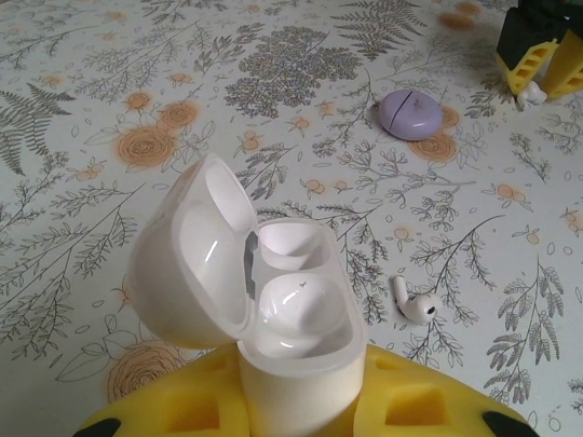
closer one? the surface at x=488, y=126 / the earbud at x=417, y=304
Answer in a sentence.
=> Comparing the surface at x=488, y=126 and the earbud at x=417, y=304, the smaller distance from the camera belongs to the earbud at x=417, y=304.
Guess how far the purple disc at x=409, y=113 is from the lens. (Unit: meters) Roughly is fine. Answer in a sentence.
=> Along the camera's viewing axis, the purple disc at x=409, y=113 is 0.32 m out.
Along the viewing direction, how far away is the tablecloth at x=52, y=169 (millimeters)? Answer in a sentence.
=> The tablecloth at x=52, y=169 appears at a camera distance of 292 mm.
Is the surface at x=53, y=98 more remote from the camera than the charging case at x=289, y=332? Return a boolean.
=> true
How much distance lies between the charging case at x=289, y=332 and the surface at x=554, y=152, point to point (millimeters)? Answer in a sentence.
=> Measured point to point, the charging case at x=289, y=332 and the surface at x=554, y=152 are 345 mm apart.
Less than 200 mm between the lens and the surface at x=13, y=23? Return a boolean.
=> false
